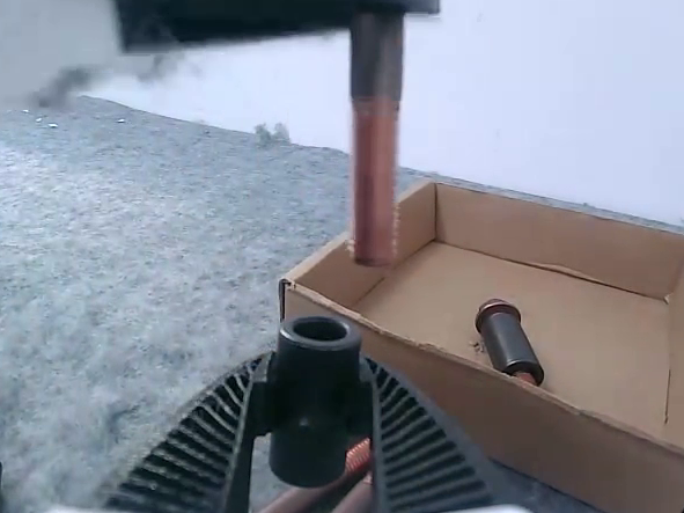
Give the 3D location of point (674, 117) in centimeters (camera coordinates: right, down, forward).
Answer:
(22.3, -9.3, 34.9)

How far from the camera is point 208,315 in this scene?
0.824 ft

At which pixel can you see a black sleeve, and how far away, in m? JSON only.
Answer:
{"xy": [314, 364], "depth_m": 0.107}

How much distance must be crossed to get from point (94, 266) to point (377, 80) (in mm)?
240

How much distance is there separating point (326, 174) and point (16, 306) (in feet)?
0.814

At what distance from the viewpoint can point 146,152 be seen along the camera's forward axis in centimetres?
44.8

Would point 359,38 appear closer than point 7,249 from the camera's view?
Yes

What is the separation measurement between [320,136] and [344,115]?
3.4cm

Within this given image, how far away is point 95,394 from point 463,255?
8.56 inches

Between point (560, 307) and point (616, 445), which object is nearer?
point (616, 445)

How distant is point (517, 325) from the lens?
23.1 centimetres

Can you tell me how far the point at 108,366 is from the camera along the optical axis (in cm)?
21.7

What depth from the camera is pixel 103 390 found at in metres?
0.205

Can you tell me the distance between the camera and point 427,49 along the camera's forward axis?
40.7cm

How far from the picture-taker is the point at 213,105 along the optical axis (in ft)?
1.762

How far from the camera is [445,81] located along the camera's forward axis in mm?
412

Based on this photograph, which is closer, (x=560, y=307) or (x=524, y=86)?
(x=560, y=307)

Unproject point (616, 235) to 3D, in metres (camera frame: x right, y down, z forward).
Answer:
(0.152, -0.011, 0.288)
